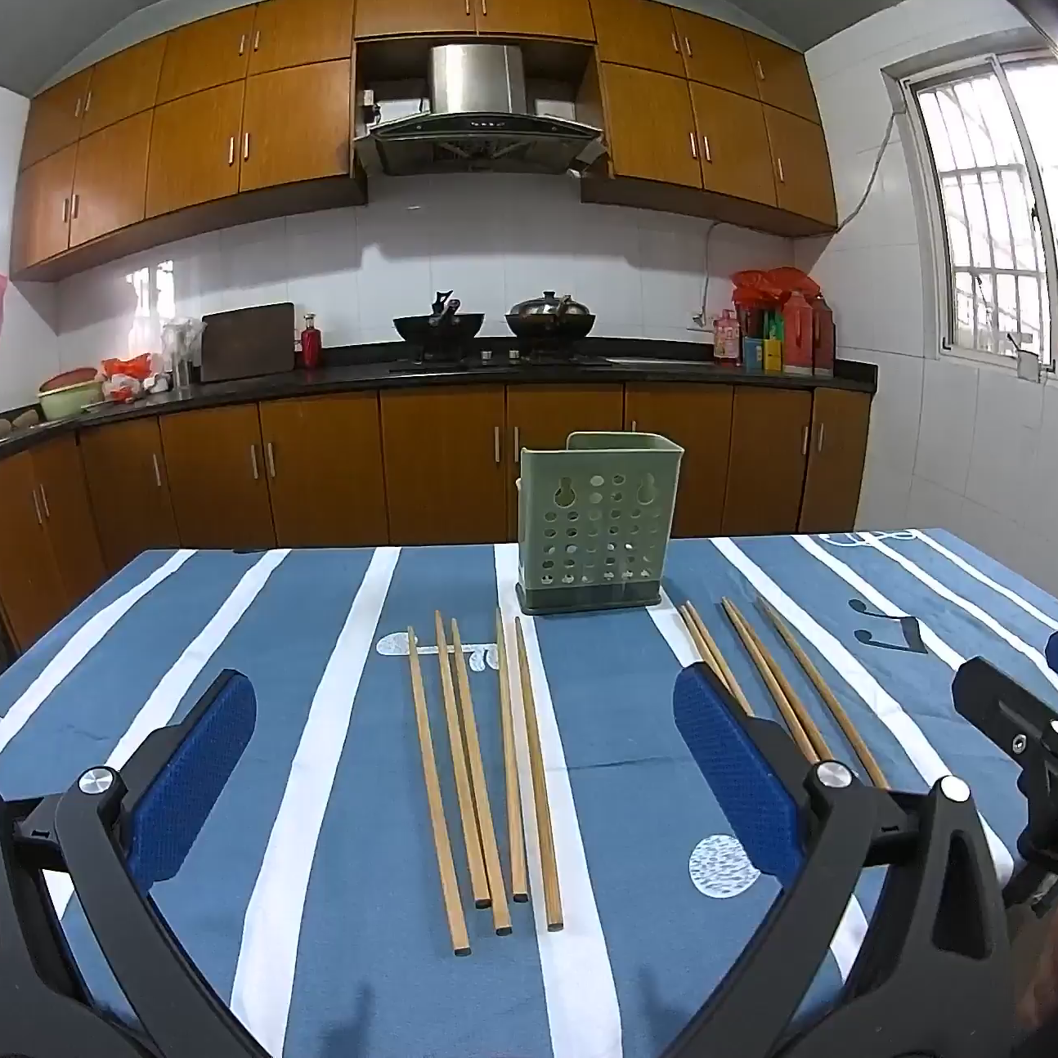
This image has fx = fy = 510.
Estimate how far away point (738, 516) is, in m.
1.67
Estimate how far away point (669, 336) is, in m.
1.98
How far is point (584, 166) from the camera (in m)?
1.62
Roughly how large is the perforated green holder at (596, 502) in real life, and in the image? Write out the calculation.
Physical size ≈ 15.6 cm
Edge pixels: (599, 608), (601, 432)
Size in pixels = √((601 − 599)² + (608 − 432)²) = 176 px
